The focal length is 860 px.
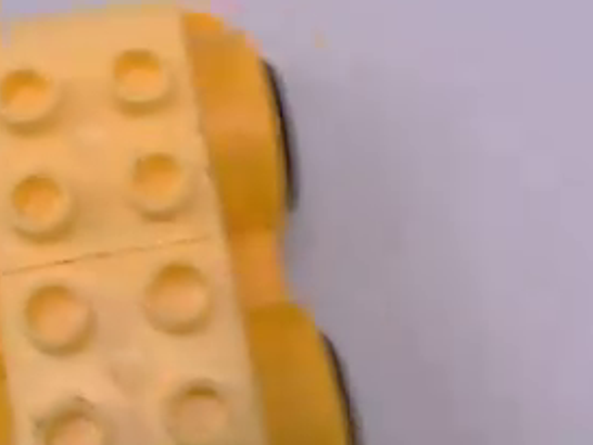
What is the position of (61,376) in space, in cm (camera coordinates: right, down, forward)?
(-3.0, 2.0, 10.5)

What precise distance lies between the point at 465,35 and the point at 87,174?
88mm

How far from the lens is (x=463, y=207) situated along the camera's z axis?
161mm

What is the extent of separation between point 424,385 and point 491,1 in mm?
77

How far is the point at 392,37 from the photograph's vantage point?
0.172m

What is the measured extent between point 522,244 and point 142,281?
0.254 feet

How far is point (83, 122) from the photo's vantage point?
0.385ft

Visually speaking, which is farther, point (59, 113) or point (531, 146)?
point (531, 146)

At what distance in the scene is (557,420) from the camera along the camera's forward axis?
0.149 m

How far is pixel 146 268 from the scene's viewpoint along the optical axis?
11.1cm

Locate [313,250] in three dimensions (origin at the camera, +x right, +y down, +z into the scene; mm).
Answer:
(3, 5, 156)

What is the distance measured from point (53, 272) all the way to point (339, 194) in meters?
0.065

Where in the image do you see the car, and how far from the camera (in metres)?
[122,315], 0.109 metres

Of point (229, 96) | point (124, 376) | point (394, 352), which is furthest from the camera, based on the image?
point (394, 352)

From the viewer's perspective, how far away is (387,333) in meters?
0.152

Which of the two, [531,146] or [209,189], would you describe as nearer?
[209,189]

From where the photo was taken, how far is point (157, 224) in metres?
0.114

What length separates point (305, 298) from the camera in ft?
0.501
